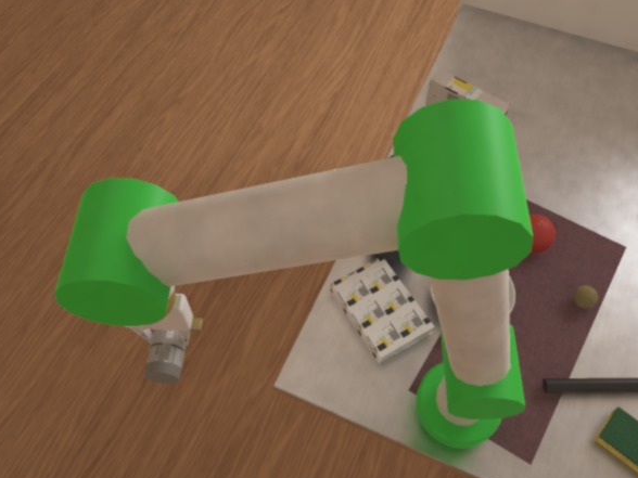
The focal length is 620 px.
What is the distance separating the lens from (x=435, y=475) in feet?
5.731

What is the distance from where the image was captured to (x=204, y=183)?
7.414ft

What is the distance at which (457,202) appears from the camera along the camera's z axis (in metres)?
0.479

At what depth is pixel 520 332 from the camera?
117.0 centimetres

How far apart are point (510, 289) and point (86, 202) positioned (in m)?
0.822

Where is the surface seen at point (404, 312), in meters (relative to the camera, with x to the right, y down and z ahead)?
(0.158, 0.136, 1.158)

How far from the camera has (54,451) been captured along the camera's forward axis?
177.9 centimetres

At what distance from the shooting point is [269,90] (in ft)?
8.200

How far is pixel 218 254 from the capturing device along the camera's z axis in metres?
0.583

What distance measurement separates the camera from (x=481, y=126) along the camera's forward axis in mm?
517

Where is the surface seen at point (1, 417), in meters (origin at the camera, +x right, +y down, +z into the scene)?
(-0.923, 0.520, 1.827)

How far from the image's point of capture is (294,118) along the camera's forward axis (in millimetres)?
2421

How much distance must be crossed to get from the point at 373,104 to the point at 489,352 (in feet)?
5.974

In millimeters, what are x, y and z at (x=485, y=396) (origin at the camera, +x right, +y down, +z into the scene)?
(228, 215, 860)
